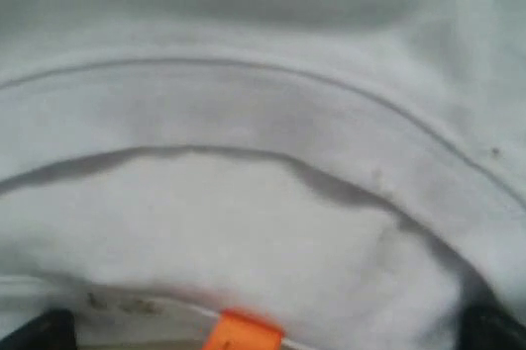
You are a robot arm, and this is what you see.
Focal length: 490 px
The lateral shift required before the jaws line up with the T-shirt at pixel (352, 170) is 0.018 m right.
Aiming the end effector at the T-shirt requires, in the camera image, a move up.
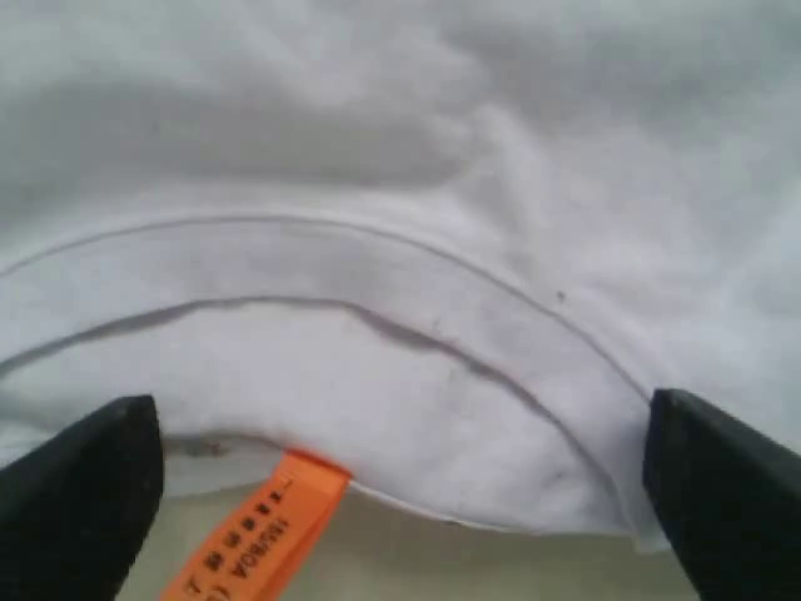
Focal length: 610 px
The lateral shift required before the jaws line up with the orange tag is 0.027 m left.
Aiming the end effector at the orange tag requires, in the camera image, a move down.
